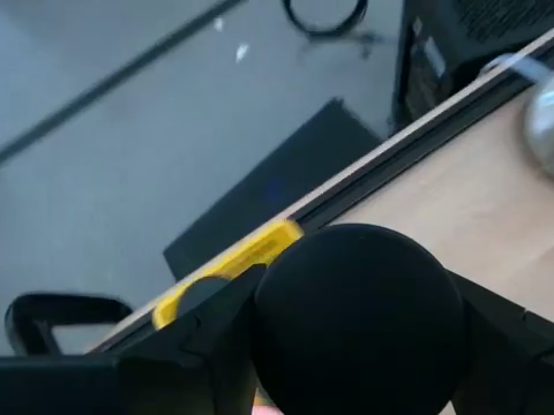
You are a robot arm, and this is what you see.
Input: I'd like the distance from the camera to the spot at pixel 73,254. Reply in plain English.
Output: Roughly 1.35 m.
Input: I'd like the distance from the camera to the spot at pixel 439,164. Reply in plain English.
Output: Roughly 0.29 m.
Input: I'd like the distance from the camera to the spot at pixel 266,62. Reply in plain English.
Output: Roughly 1.38 m.
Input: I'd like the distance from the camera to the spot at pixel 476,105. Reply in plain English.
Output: Roughly 0.29 m.
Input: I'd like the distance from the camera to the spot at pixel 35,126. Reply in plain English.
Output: Roughly 1.55 m.
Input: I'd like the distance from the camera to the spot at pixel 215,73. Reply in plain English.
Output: Roughly 1.42 m.
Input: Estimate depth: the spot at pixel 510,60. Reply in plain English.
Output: That's 0.29 m.
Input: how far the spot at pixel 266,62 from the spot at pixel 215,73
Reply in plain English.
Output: 0.20 m or so.
